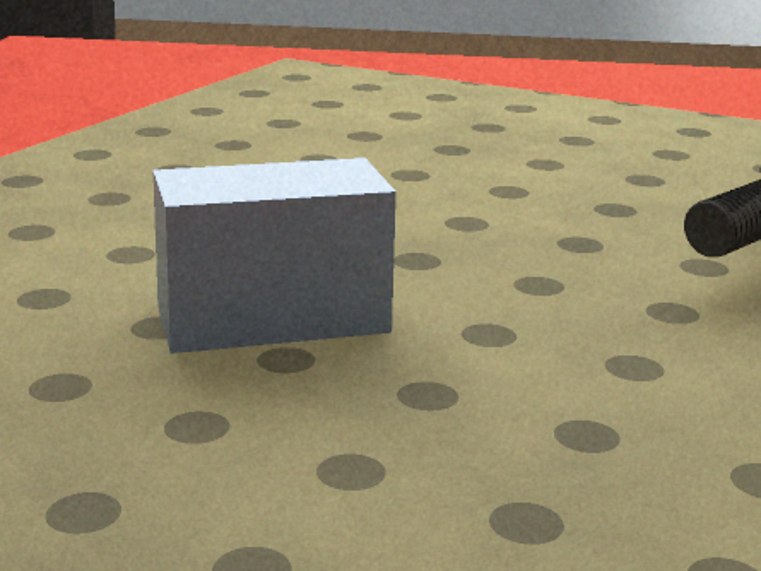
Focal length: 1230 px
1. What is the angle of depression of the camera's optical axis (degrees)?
23
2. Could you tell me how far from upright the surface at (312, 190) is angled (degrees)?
88
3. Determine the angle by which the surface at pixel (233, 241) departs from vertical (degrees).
0
